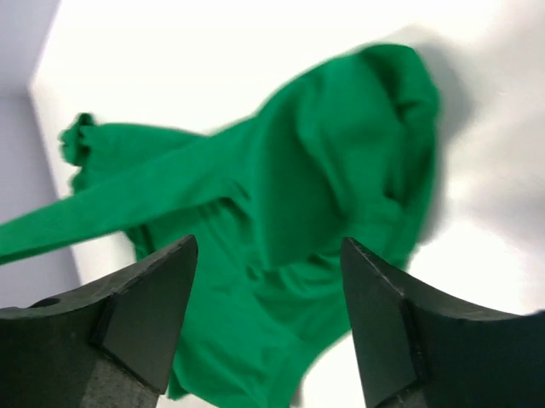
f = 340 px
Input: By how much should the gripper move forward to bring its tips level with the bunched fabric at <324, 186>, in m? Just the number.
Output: 0.055
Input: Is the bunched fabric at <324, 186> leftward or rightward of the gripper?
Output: right
